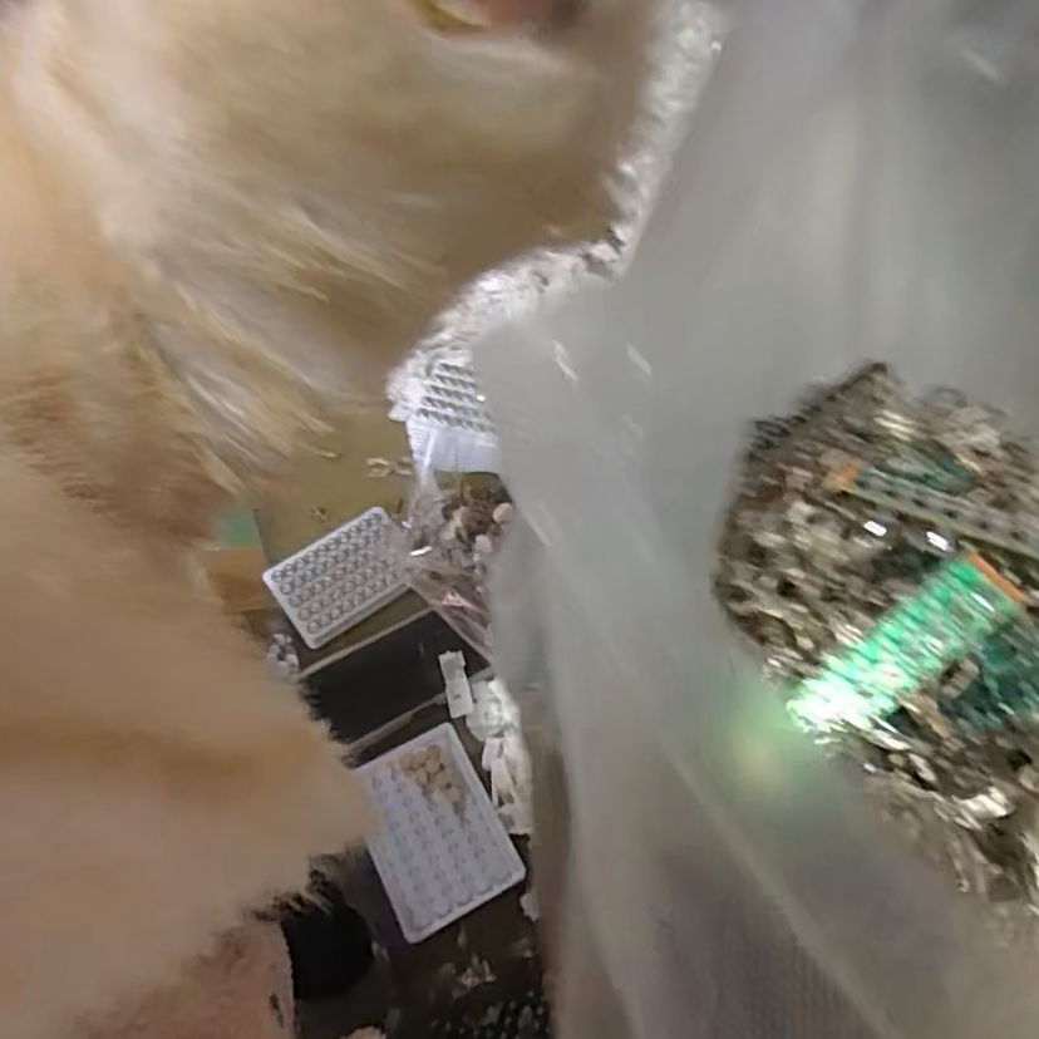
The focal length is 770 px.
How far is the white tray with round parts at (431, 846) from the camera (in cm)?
59.0
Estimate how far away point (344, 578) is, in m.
0.711
